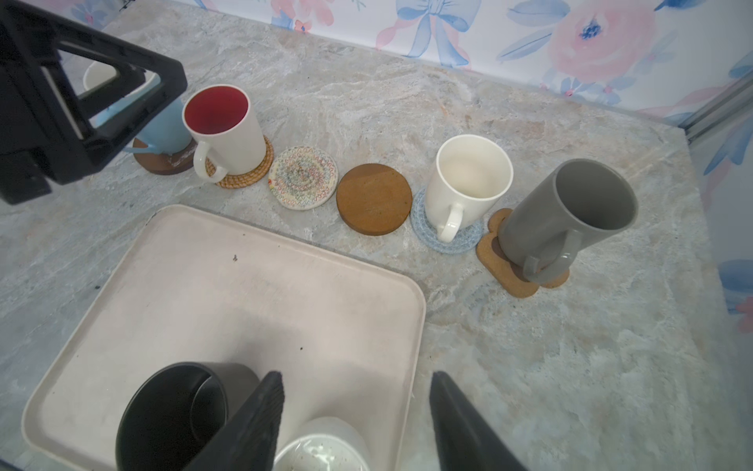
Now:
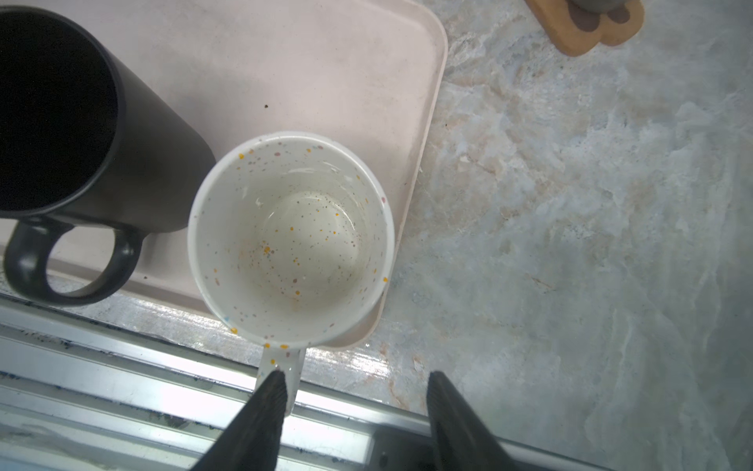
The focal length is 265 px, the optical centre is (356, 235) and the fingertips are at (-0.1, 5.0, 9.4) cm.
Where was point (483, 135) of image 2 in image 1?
[460, 364]
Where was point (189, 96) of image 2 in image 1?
[251, 343]
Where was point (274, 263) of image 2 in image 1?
out of view
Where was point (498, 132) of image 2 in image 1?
[471, 361]
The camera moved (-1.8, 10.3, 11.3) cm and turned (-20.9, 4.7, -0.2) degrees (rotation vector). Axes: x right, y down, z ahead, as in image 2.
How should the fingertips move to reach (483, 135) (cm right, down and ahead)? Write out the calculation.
Same point in image 1: (460, 364)
Lens distortion: small, but non-square pixels can throw off triangulation
Depth ≈ 23.2 cm
Right of the camera ≈ 11.3 cm
Down from the camera ≈ -8.3 cm
Offset = (right, down, depth) − fingertips = (11.3, -8.3, 23.2) − (-0.1, 5.0, 9.4) = (11.4, -13.3, 13.8) cm
Would the fingertips close on that exact spot? no
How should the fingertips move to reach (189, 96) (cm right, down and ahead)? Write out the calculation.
Same point in image 1: (251, 343)
Lens distortion: small, but non-square pixels can throw off triangulation
Depth ≈ 20.6 cm
Right of the camera ≈ -12.9 cm
Down from the camera ≈ -10.2 cm
Offset = (right, down, depth) − fingertips = (-12.9, -10.2, 20.6) − (-0.1, 5.0, 9.4) = (-12.8, -15.2, 11.2) cm
Would the fingertips close on that exact spot? no
